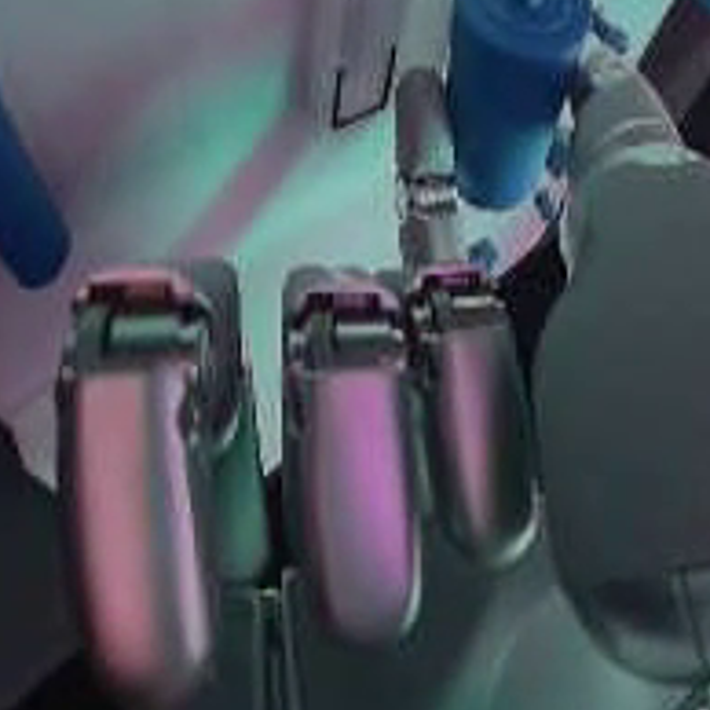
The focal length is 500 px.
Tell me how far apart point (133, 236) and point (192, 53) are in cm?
4.7

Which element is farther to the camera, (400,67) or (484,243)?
(484,243)

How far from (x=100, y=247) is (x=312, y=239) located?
0.084 meters

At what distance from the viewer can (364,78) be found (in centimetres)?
12.2

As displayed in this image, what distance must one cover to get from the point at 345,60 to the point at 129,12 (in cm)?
5.2

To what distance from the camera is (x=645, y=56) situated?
0.928 ft

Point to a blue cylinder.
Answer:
[514,67]

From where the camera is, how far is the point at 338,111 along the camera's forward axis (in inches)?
4.98

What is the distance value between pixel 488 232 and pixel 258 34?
0.808 ft

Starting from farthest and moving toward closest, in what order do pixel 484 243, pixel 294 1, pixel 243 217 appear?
pixel 484 243 → pixel 243 217 → pixel 294 1

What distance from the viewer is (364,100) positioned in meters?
0.129

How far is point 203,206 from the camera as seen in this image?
0.464ft

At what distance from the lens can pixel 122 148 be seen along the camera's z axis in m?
0.111

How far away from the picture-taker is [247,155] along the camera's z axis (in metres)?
0.138

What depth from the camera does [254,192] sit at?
0.495ft

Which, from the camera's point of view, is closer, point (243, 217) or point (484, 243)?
point (243, 217)

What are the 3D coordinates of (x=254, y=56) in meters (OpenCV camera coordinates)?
(-0.028, -0.056, 0.113)

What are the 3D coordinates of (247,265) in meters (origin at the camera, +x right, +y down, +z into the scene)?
(-0.039, -0.024, 0.177)
